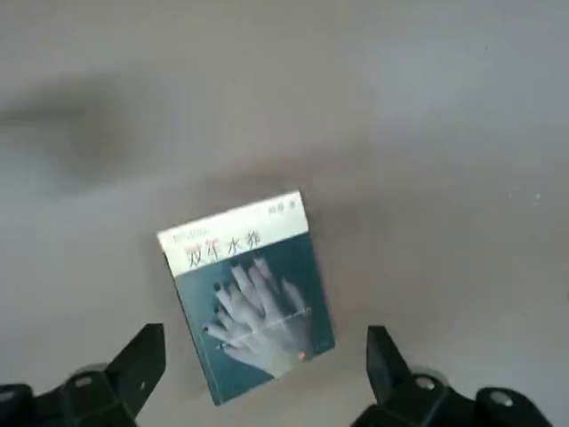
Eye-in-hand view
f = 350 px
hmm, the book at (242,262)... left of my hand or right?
left

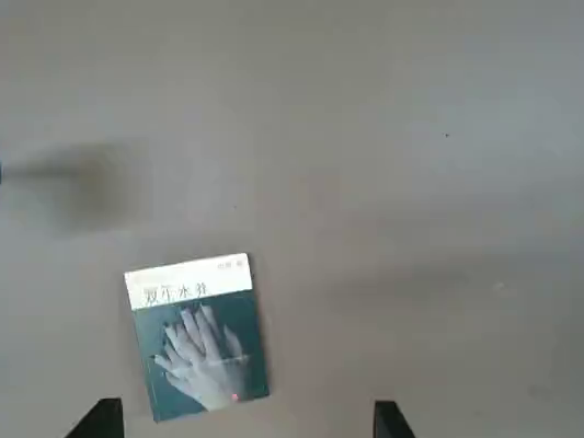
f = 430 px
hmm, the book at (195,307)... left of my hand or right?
left

